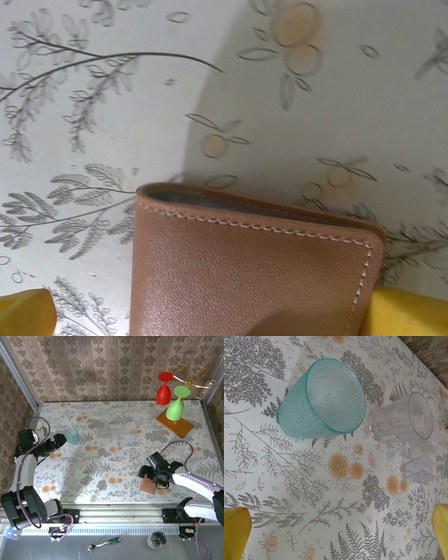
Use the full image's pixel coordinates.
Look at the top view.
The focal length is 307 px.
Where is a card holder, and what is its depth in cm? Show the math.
Position in the image: (252, 288)
Edge pixels: (132, 277), (373, 287)
Size in pixels = √((373 - 132)² + (287 - 277)²) = 241 px
Actual size ≈ 7.2 cm
Depth = focal length · actual size / size in pixels = 307 · 7.2 / 241 = 9.2 cm
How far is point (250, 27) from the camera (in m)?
0.090
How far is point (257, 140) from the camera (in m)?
0.098
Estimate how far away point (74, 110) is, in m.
0.114
